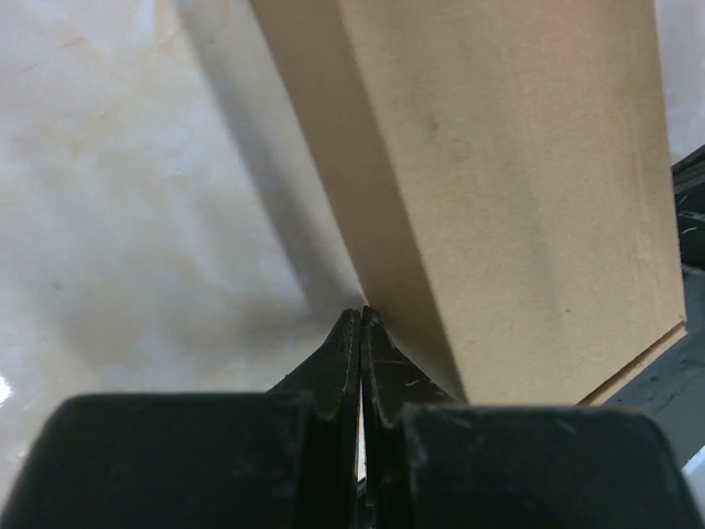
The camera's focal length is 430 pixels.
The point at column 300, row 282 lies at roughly 5.6 inches from the camera.
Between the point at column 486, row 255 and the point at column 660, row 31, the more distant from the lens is the point at column 660, row 31.
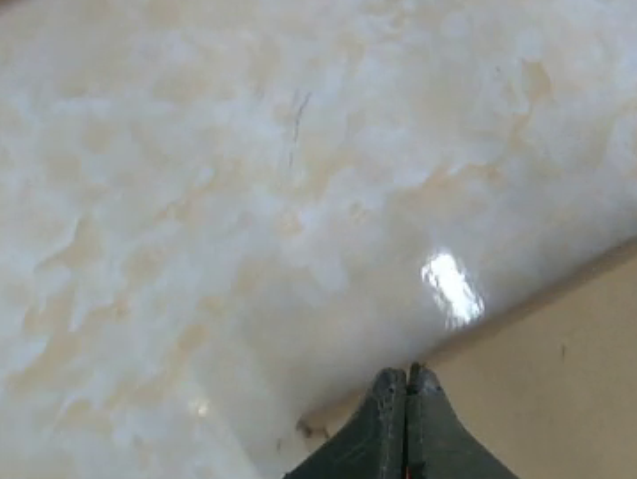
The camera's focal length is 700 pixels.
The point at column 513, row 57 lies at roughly 12.7 inches from the camera.
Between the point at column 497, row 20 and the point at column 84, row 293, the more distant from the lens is the point at column 497, row 20.
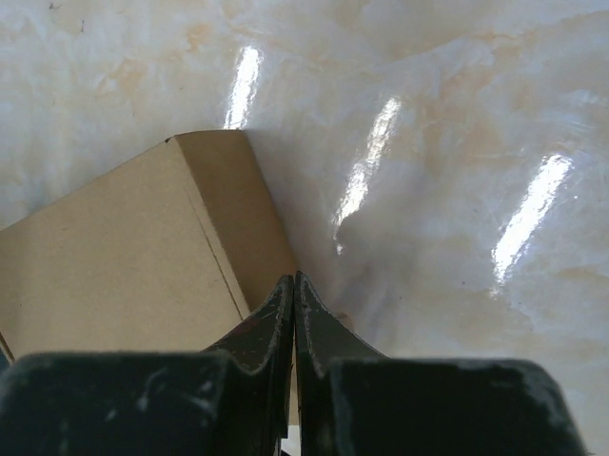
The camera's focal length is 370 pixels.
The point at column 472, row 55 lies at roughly 5.5 inches from the camera.
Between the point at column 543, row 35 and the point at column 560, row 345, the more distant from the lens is the point at column 560, row 345.
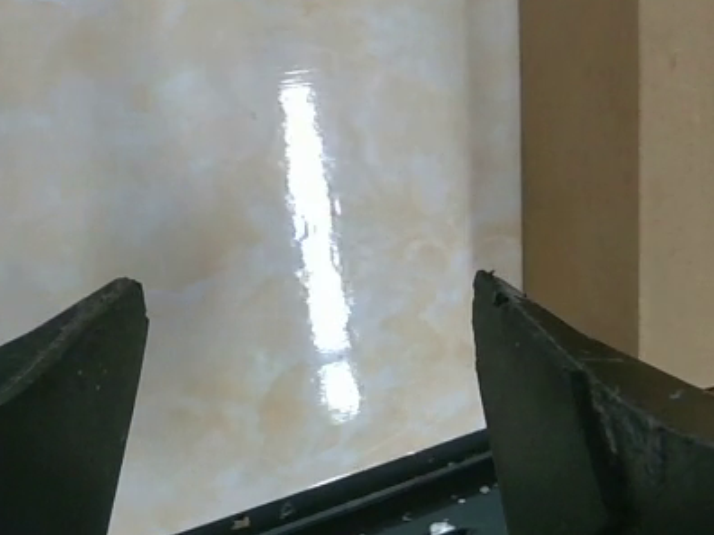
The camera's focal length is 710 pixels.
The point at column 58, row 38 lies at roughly 6.8 inches from the camera.
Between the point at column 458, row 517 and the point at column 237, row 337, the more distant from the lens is the point at column 458, row 517.
